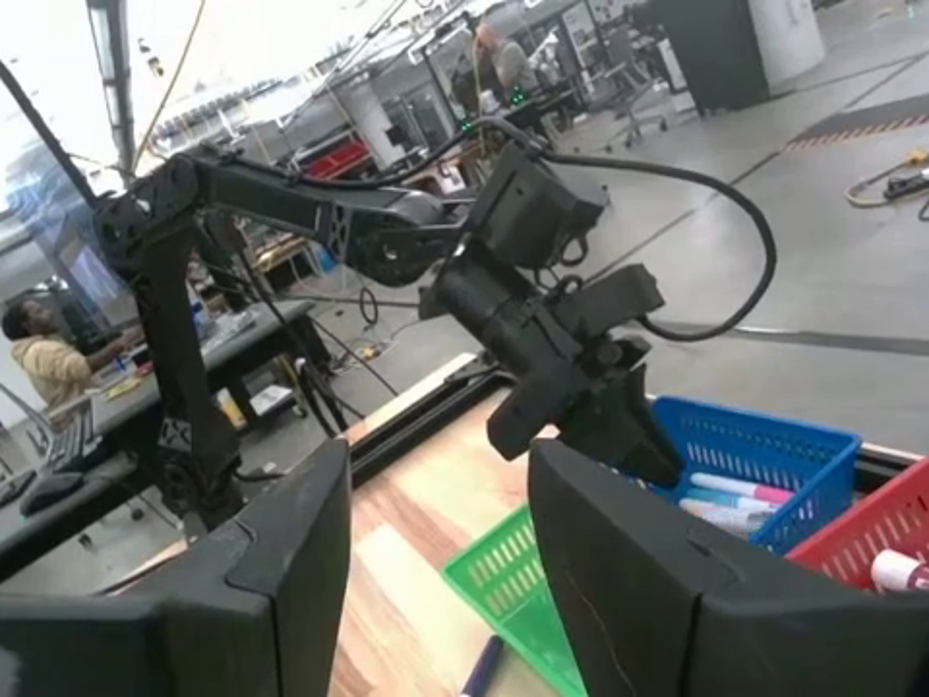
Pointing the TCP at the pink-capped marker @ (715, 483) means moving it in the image down.
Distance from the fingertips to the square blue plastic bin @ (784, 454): 38.7 cm.
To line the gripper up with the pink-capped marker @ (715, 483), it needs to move 22.6 cm right.
